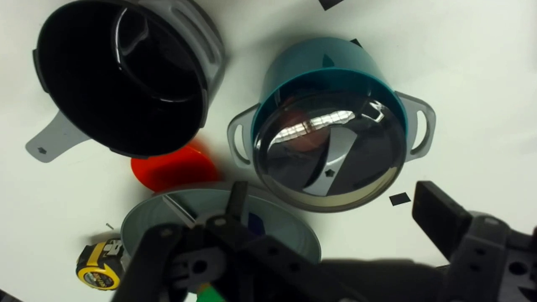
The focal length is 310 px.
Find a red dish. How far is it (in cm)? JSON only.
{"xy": [176, 169], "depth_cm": 34.7}
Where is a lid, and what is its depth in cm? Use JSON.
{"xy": [369, 155], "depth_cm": 22.2}
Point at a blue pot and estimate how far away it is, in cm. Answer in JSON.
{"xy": [319, 55], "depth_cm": 21.9}
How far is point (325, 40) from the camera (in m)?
0.249
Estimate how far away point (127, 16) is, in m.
0.255
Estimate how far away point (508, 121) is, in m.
0.302
